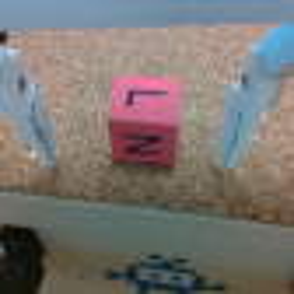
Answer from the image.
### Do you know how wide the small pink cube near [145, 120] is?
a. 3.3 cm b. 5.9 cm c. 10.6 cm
a.

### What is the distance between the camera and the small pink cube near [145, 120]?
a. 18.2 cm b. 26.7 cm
a.

